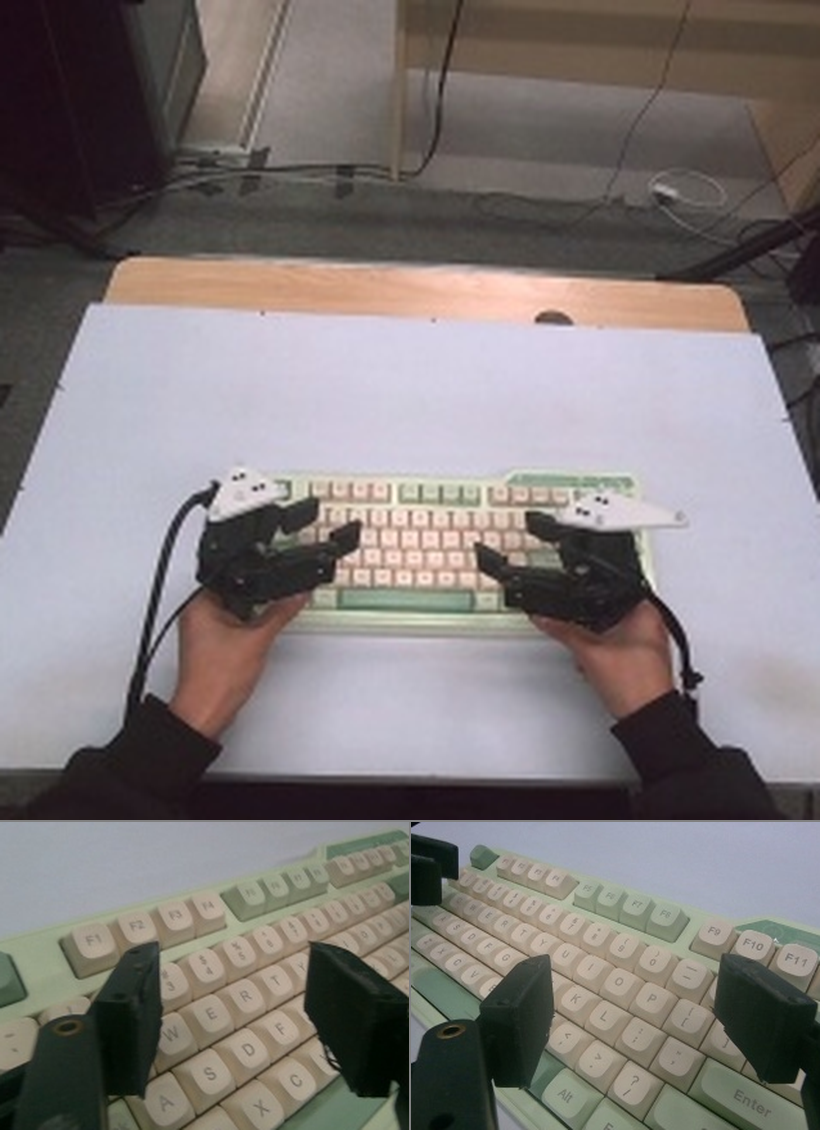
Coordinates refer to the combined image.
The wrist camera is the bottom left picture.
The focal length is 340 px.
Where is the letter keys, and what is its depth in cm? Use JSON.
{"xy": [244, 1001], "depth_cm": 14.1}
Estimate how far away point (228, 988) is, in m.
0.142
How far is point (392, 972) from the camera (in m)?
0.184
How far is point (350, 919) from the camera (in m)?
0.197
